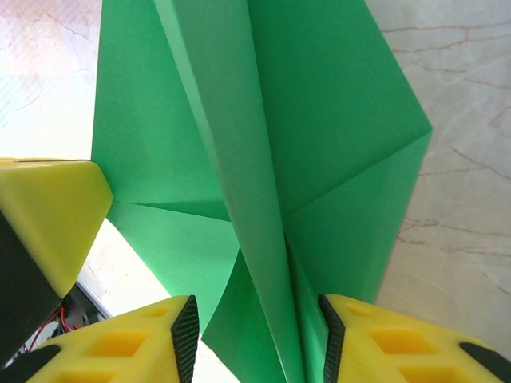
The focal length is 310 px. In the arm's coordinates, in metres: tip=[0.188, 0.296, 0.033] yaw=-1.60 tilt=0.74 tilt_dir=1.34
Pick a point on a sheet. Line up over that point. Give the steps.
Sheet: at (319, 120)
Where the gripper would land: (303, 275)
Error right in the image ≈ 0.008 m
Error up in the image ≈ 0.054 m
Image right, in the arm's axes = (cos(yaw), sin(yaw)) = (cos(-1.60), sin(-1.60)) = (-0.029, -1.000)
Image up, in the arm's axes = (-sin(yaw), cos(yaw)) = (1.000, -0.029)
Move = error right · image right + error up · image up = 0.008 · (-0.029, -1.000) + 0.054 · (1.000, -0.029) = (0.054, -0.010) m
New position = tip + move = (0.188, 0.296) + (0.054, -0.010) = (0.242, 0.286) m
Distance to move = √(0.054² + (-0.010)²) = 0.055 m
Lined up before the move (within 0.02 m)? 0.055 ≥ 0.02, so no
